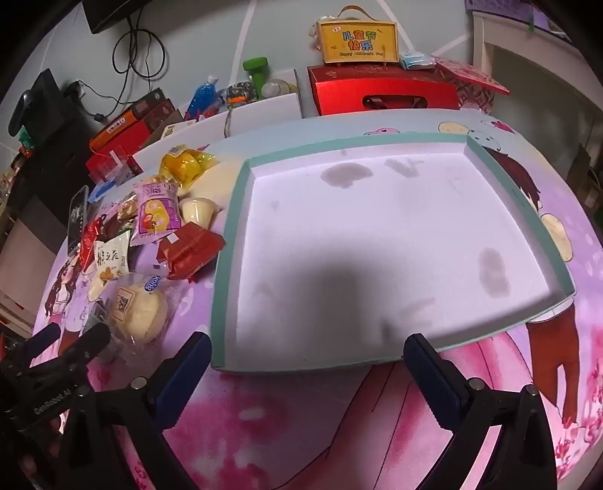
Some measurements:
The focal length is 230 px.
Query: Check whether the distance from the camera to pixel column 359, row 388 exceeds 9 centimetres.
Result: Yep
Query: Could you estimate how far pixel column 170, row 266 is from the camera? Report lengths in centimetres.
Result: I'd estimate 15.8 centimetres.
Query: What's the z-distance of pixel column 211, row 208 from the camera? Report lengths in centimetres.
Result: About 23.6 centimetres.
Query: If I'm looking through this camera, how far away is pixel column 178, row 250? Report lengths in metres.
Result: 0.162 metres.
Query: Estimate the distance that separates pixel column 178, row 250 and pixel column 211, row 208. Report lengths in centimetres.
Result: roughly 9.0 centimetres
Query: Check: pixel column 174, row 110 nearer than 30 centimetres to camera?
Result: Nope
